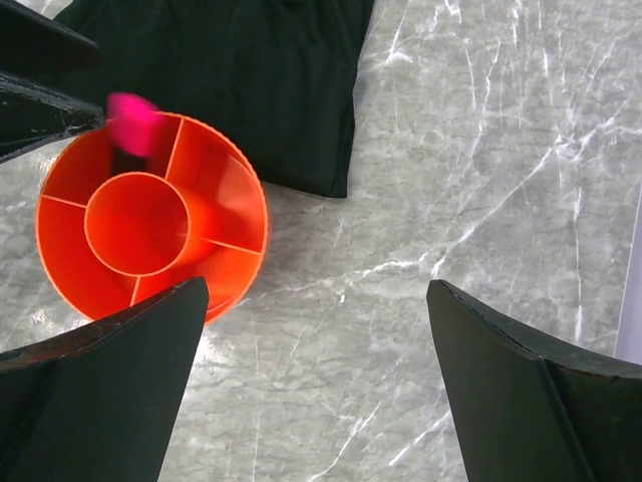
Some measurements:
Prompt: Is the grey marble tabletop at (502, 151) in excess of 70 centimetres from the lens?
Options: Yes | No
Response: No

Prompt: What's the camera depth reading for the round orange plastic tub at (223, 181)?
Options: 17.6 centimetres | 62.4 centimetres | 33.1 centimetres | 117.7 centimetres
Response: 33.1 centimetres

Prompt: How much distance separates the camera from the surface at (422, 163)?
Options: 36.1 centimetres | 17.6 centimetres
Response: 36.1 centimetres

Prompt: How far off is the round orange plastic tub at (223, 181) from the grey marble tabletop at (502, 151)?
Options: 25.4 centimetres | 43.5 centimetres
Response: 25.4 centimetres

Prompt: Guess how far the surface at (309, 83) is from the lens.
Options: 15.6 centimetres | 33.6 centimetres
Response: 33.6 centimetres

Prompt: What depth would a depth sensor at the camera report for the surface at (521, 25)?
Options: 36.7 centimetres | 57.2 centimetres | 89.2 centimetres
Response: 36.7 centimetres

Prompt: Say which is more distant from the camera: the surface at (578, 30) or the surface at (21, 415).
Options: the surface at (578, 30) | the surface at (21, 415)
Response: the surface at (578, 30)

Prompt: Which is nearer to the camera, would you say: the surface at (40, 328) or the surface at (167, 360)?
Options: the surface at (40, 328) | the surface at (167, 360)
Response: the surface at (167, 360)

